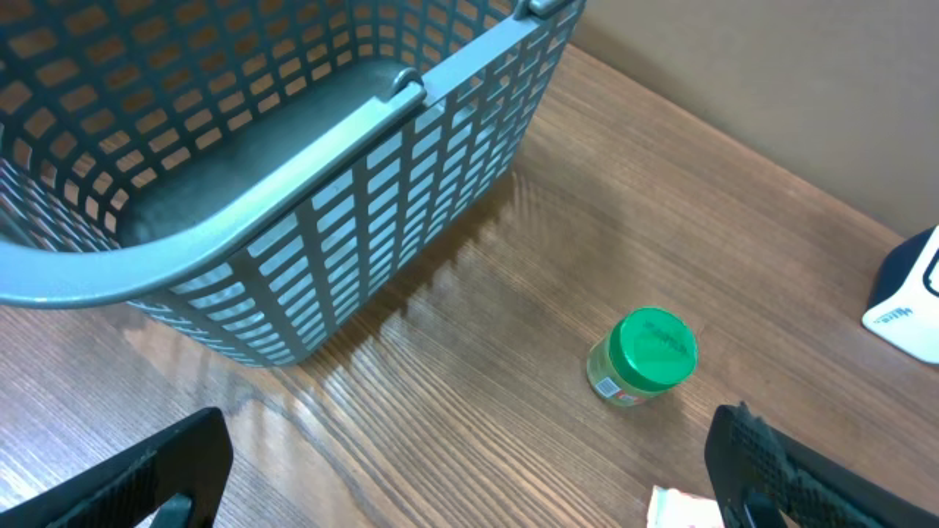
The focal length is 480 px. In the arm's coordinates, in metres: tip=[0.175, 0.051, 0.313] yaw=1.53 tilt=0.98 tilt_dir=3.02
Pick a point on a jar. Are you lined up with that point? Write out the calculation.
Jar: pixel (643, 358)
Spot straight below the gripper: (415, 507)
Offset right in the image ≈ 0.170 m
Offset up in the image ≈ 0.104 m
Image right, in the arm's axes = (cos(yaw), sin(yaw)) = (cos(1.53), sin(1.53)) = (0.041, 0.999)
Image up, in the arm's axes = (-sin(yaw), cos(yaw)) = (-0.999, 0.041)
Move = offset right × image right + offset up × image up = 0.170 × (0.041, 0.999) + 0.104 × (-0.999, 0.041) = (-0.097, 0.174) m
Target = tip + move = (0.175, 0.051) + (-0.097, 0.174) = (0.078, 0.225) m
Length of the move = √((-0.097)² + 0.174²) = 0.199 m
Lined up (within 0.02 m)? 0.199 ≥ 0.02, so no
